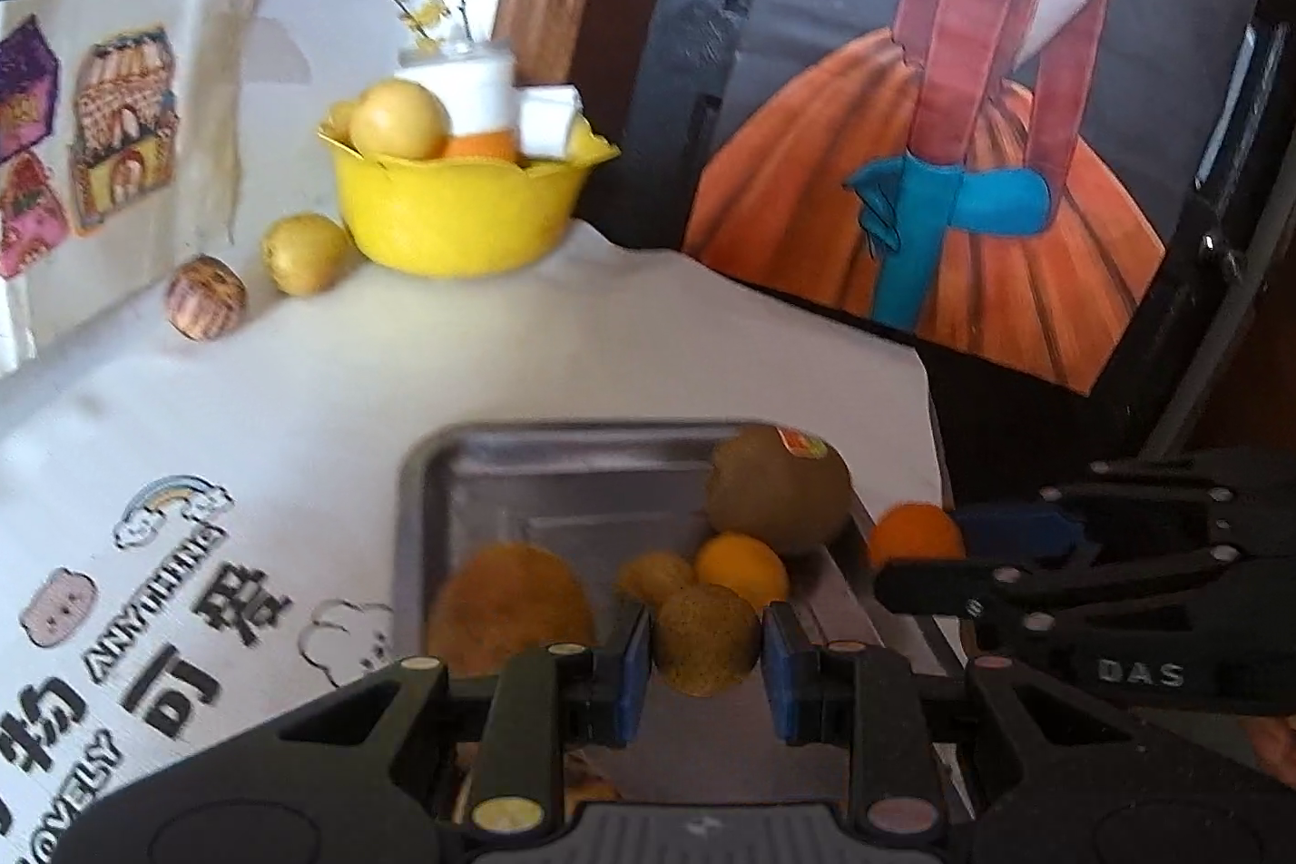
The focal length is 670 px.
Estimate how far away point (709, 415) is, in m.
0.380
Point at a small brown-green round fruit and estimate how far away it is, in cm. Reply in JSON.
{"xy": [706, 628], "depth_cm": 13.3}
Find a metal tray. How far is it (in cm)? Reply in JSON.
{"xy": [605, 493], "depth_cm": 30.2}
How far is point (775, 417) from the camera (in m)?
0.396
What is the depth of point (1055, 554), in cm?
20.5
